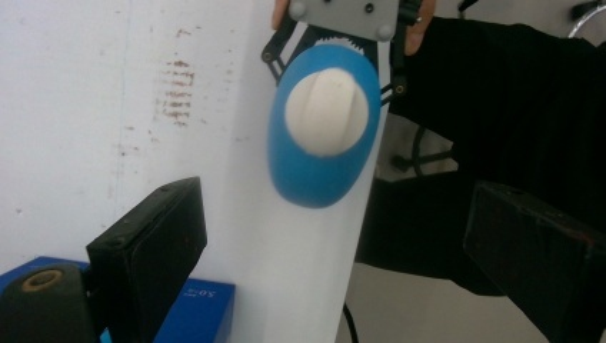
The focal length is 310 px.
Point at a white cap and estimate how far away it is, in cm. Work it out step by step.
Pixel: (332, 110)
Opposite edges: (304, 79), (350, 148)
Span in the image = √((350 − 304)² + (148 − 79)²) = 83 px
Actual span ≈ 4.5 cm
Distance from the camera = focal length × actual span ÷ span in the image = 310 × 4.5 ÷ 83 = 16.8 cm
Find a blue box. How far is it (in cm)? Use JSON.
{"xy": [190, 315], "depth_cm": 34.2}
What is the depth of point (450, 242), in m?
0.493
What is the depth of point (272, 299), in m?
0.424
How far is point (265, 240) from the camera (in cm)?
41.2
